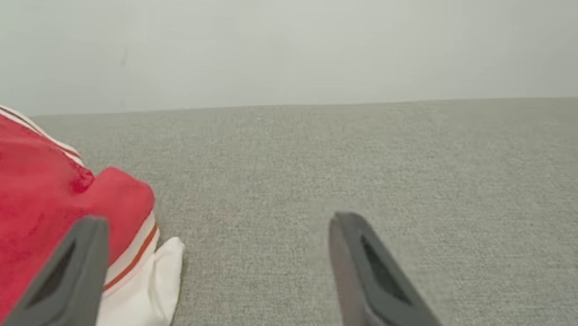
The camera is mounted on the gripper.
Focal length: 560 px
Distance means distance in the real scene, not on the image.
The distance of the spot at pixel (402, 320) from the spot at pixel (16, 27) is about 67.6 cm.
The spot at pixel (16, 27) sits 63.8 cm from the camera.
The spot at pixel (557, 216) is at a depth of 33.1 cm.
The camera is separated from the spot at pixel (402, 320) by 8.2 cm.
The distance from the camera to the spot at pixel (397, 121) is 45.9 cm.
